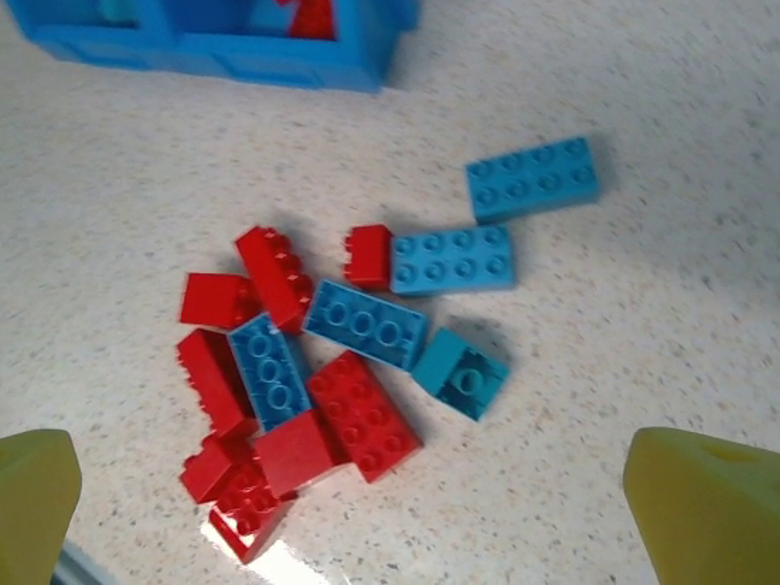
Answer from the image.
The side of the image the square blue brick at pixel column 545, row 177 must move toward to reach the light blue studded brick at pixel column 382, row 330 is the left.
Sliding the light blue studded brick at pixel column 382, row 330 over to the square blue brick at pixel column 545, row 177 would move it in the image in this vertical direction: up.
